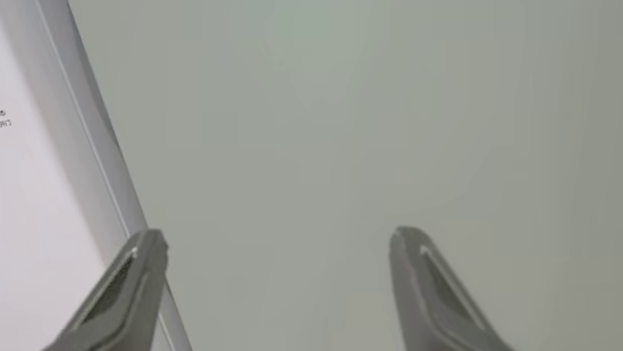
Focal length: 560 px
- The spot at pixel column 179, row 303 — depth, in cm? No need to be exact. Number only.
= 42
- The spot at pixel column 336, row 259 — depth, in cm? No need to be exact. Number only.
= 41
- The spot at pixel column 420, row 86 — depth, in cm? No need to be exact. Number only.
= 36
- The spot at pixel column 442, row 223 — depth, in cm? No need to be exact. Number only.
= 40
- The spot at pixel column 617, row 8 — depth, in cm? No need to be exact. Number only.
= 35
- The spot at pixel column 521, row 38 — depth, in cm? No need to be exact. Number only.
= 35
